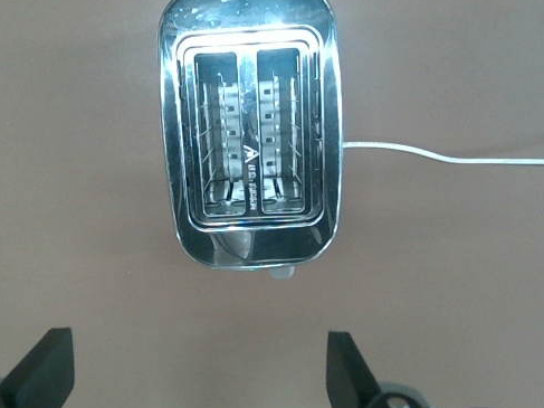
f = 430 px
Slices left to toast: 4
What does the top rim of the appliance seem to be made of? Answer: It seems to be made of shiny, polished metal.
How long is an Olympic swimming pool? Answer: 50 metres
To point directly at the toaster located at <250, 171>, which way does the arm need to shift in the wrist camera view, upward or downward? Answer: Up.
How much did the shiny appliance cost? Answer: Can't tell from the photo.
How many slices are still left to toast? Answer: 4 slices
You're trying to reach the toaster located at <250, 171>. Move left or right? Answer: Right.
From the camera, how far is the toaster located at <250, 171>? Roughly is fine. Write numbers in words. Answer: Thirty-eight centimetres.
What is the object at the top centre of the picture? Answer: It is a two-slot toaster seen from above.
